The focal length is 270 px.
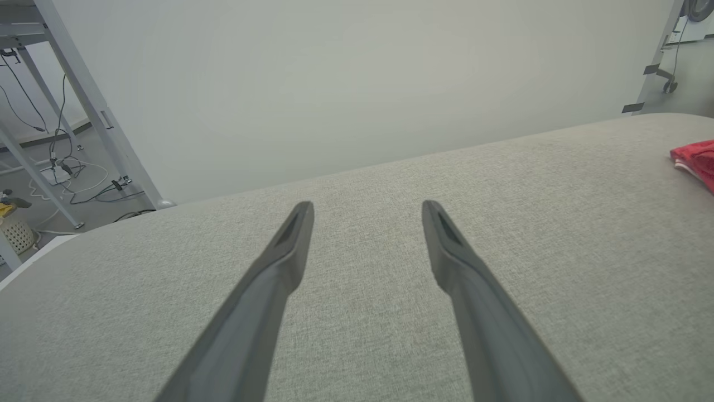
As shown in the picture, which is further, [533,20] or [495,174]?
[533,20]

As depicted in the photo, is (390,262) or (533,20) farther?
(533,20)

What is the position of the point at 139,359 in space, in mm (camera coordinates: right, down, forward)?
(-149, 117, 180)

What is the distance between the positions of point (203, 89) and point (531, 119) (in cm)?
70.3

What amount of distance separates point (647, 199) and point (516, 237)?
5.77 inches

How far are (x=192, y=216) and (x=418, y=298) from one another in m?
0.290

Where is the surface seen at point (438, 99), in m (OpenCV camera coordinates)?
(0.174, -0.194, 0.567)

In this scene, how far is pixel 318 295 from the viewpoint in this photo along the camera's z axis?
0.204 m

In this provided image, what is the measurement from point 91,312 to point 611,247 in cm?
43.1

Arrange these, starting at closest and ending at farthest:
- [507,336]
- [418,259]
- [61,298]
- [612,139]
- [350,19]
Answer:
[507,336] → [418,259] → [61,298] → [612,139] → [350,19]

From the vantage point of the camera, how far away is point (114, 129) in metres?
0.518

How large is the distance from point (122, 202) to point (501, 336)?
1.558m

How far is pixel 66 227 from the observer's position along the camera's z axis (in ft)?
3.442

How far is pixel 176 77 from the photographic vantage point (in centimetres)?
48.3

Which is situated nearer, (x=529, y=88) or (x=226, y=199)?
(x=226, y=199)

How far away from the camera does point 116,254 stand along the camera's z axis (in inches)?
11.28

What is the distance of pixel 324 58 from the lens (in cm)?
49.8

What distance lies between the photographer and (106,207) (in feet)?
3.830

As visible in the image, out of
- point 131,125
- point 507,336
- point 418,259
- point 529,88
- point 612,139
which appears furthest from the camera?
point 529,88

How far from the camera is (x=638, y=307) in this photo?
0.165 m

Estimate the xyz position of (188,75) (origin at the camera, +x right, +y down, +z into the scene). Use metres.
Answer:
(-0.302, -0.211, 0.483)

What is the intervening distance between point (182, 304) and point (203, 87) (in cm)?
42.6

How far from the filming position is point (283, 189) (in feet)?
1.183
